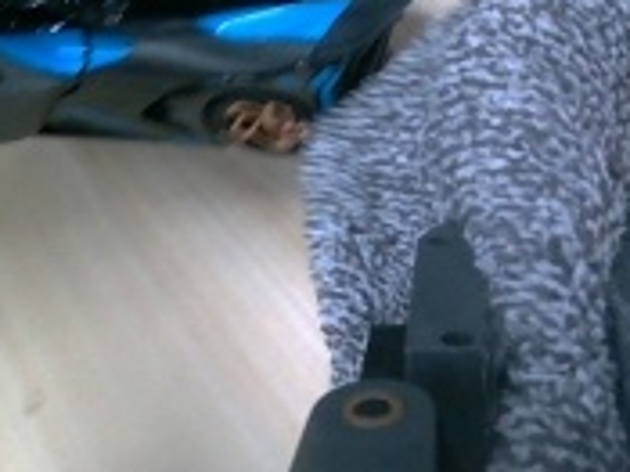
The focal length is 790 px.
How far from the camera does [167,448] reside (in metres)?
0.177

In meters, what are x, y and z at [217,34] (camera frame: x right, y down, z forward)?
(-0.017, -0.038, 0.152)

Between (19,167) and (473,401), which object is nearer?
(473,401)

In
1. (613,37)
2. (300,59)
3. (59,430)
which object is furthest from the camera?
(59,430)

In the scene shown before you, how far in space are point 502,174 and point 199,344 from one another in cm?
10.9

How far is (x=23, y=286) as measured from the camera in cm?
21.7

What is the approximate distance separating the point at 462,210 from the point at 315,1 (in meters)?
0.072

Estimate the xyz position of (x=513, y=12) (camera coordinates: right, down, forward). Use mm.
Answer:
(27, -30, 103)

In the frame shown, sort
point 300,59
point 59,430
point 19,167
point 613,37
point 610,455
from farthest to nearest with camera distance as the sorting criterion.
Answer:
1. point 19,167
2. point 59,430
3. point 300,59
4. point 613,37
5. point 610,455

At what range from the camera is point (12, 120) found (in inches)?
6.11

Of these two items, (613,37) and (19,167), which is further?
(19,167)

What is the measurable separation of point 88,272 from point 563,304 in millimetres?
152

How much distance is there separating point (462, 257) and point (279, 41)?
0.248 ft

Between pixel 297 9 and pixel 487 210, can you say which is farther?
pixel 297 9

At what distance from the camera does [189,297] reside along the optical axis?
0.628 ft

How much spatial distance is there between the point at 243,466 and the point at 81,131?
7.5 cm

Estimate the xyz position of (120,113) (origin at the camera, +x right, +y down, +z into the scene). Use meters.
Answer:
(-0.036, -0.024, 0.161)

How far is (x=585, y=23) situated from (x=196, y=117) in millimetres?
85

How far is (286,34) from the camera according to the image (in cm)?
14.9

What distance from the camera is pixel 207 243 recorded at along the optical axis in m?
0.196

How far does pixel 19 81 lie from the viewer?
0.492ft

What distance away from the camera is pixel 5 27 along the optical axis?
16.1 centimetres

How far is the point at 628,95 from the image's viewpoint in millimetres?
97
